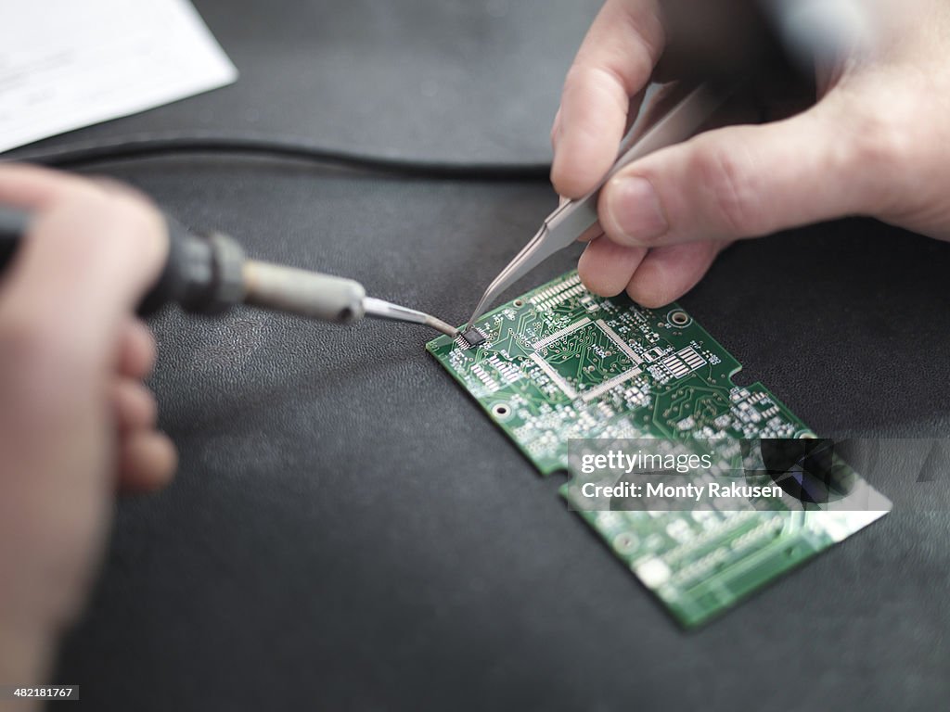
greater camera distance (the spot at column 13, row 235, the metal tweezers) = metal tweezers
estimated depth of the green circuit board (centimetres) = 26.7
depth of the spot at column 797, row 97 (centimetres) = 30.0
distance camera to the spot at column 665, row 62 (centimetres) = 30.9
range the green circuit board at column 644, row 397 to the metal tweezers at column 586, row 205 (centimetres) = 4.3
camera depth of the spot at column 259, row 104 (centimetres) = 34.4
